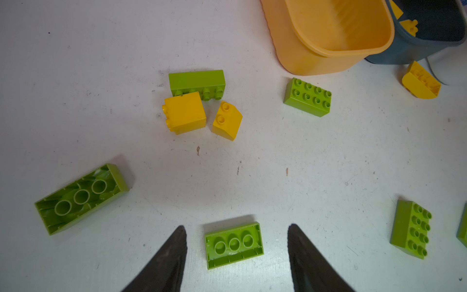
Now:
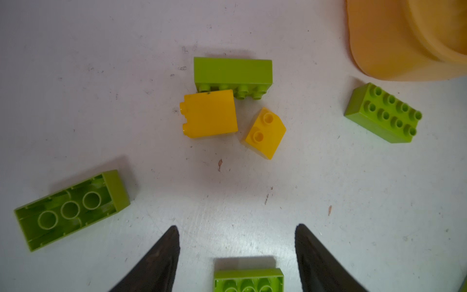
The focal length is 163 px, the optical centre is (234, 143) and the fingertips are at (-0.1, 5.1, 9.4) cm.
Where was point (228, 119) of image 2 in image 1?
[198, 111]
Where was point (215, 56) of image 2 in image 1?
[184, 73]
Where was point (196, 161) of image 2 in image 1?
[179, 150]
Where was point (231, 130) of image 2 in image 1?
[202, 118]
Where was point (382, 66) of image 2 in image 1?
[298, 66]
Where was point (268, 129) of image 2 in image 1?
[227, 114]
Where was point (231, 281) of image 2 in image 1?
[220, 237]
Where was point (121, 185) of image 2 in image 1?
[120, 176]
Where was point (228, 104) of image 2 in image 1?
[197, 101]
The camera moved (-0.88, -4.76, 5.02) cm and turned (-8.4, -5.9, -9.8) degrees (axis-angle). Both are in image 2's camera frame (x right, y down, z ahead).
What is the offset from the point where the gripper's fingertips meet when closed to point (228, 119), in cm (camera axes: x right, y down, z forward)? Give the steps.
Same point in image 1: (198, 111)
Lens distortion: small
Without the rotation = (198, 111) rotated by (8.4, 5.9, 9.8) degrees = (222, 82)
Shift in y = 82 - 119 = -37 px
Pixels from centre = 82 - 143 = -61 px
Depth = (focal length × move down - pixels from centre × move ahead) / shift = (163 × (-4.76) - (-61) × 5.02) / (-37) = (-775.88 - (-306.22)) / (-37) = -469.66 / (-37) = 12.7 cm
Right of the camera ≈ -0.5 cm
Down from the camera ≈ -1.7 cm
Offset = (right, down, depth) - fingertips = (-0.5, -1.7, 12.7) - (-0.1, 5.1, 9.4) = (-0.4, -6.8, 3.3) cm
Is that point where the fingertips would close? no
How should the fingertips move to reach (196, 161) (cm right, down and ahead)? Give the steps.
Same point in image 1: (179, 150)
Lens distortion: small
Without the rotation = (179, 150) rotated by (8.4, 5.9, 9.8) degrees = (198, 118)
Shift in y = 118 - 161 = -43 px
Pixels from centre = 118 - 143 = -25 px
Depth = (focal length × move down - pixels from centre × move ahead) / shift = (163 × (-4.76) - (-25) × 5.02) / (-43) = (-775.88 - (-125.5)) / (-43) = -650.38 / (-43) = 15.1 cm
Right of the camera ≈ -3.5 cm
Down from the camera ≈ 1.5 cm
Offset = (right, down, depth) - fingertips = (-3.5, 1.5, 15.1) - (-0.1, 5.1, 9.4) = (-3.4, -3.6, 5.7) cm
Is that point where the fingertips would close? no
